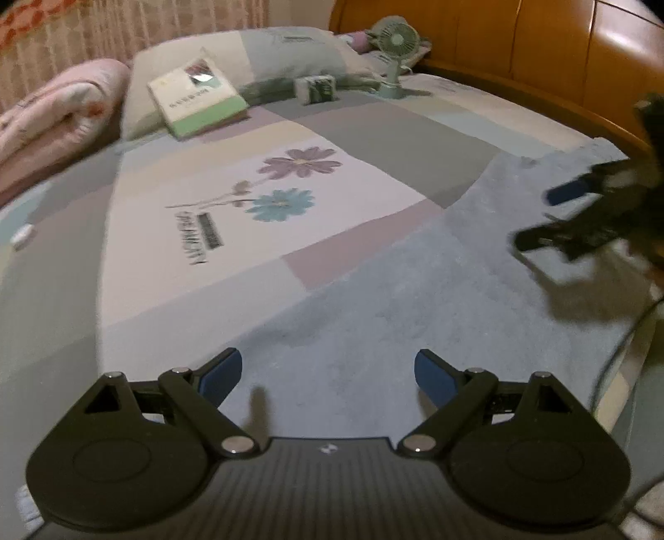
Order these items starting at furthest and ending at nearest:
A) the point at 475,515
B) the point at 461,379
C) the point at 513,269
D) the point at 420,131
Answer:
the point at 420,131 → the point at 513,269 → the point at 461,379 → the point at 475,515

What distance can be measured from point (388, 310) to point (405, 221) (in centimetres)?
11.8

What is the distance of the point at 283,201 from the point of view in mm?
325

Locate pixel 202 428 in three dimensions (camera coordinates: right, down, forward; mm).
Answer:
(-30, 35, 64)

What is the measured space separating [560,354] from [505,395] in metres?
0.14

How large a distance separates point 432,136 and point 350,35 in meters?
0.80

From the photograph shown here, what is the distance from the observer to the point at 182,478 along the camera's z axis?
1.72 inches

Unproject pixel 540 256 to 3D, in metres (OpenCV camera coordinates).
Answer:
(0.194, -0.023, 0.235)

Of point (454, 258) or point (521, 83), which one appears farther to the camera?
point (521, 83)

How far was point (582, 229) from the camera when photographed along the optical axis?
151 mm

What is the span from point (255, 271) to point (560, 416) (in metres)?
0.23

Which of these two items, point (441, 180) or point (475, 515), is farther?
point (441, 180)

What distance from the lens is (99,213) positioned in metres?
0.35

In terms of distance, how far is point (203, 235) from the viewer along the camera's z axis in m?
0.29

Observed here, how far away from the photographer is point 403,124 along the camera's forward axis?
0.49m

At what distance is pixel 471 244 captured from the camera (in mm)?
244

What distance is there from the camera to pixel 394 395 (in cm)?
16.5

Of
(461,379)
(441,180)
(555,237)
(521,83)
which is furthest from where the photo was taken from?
(521,83)

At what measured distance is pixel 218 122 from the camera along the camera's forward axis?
54.6 centimetres

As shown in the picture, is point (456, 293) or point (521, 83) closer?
point (456, 293)

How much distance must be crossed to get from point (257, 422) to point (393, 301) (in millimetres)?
118

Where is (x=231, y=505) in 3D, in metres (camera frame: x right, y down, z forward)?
(-0.016, 0.037, 0.039)

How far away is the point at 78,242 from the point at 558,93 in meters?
1.14
